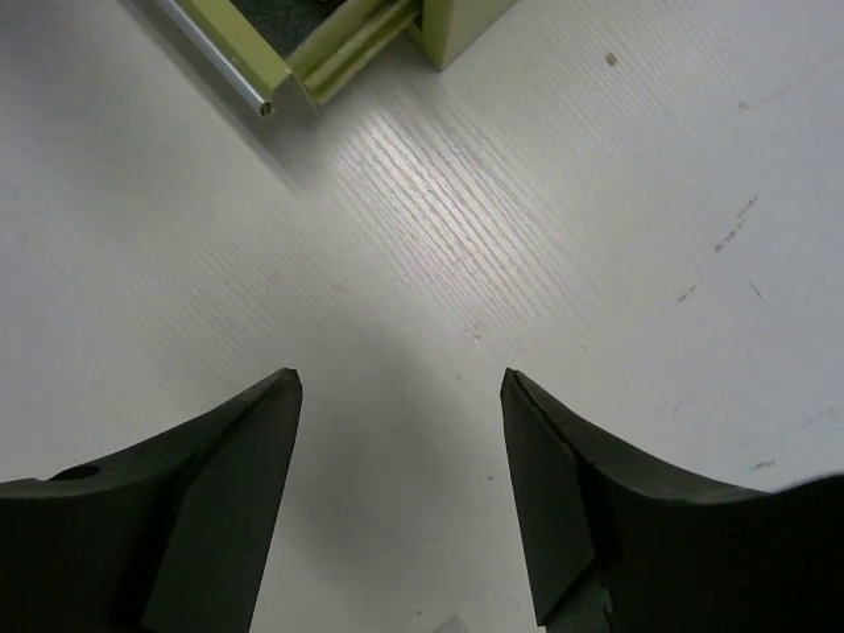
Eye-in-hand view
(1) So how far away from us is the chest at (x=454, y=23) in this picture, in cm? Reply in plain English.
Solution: Its depth is about 21.2 cm.
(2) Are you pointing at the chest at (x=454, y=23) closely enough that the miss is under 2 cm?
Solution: No.
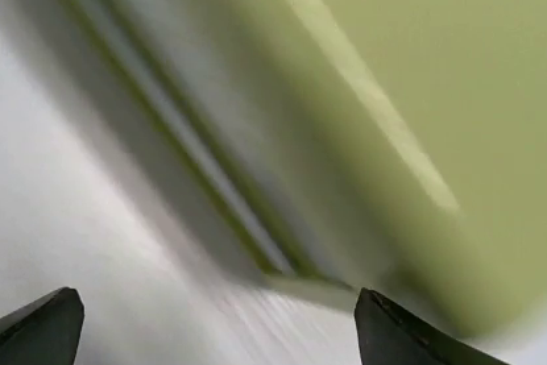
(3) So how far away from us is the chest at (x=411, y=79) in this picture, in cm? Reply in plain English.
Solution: Its depth is about 11.1 cm.
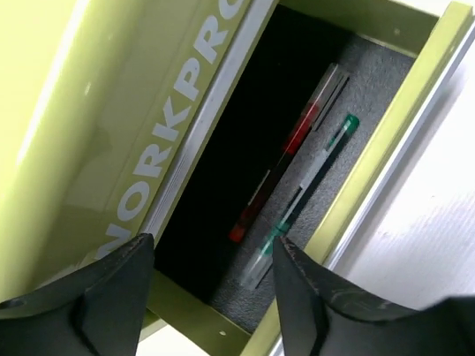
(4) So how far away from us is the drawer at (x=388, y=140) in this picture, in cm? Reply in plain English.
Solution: Its depth is about 17.7 cm.
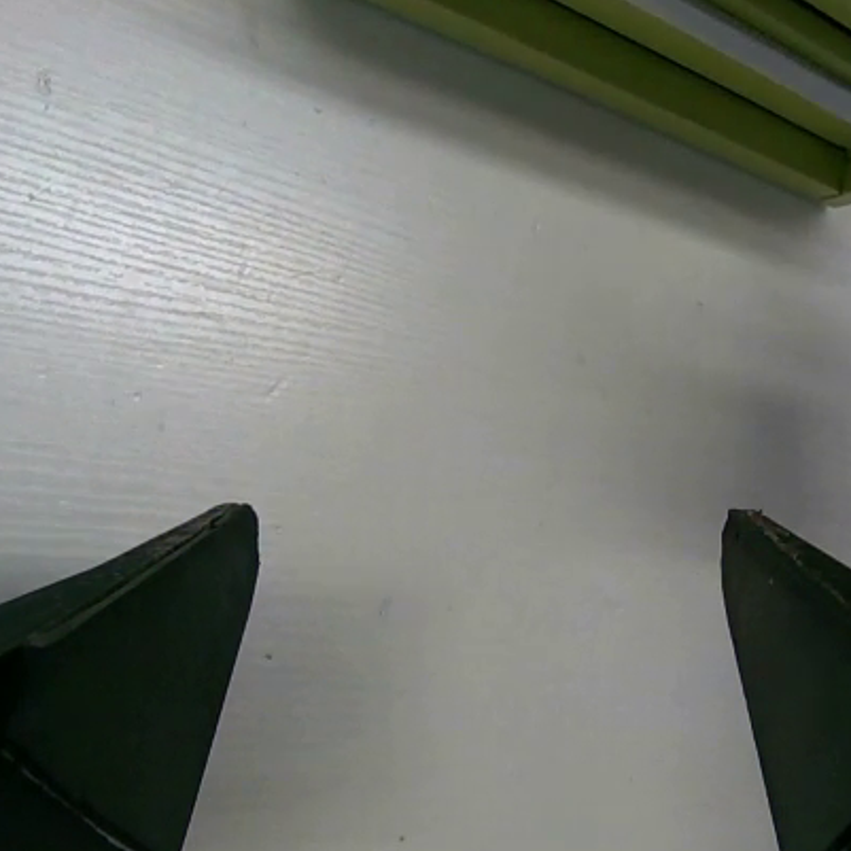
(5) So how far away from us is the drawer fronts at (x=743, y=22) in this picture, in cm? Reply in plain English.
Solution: Its depth is about 27.1 cm.
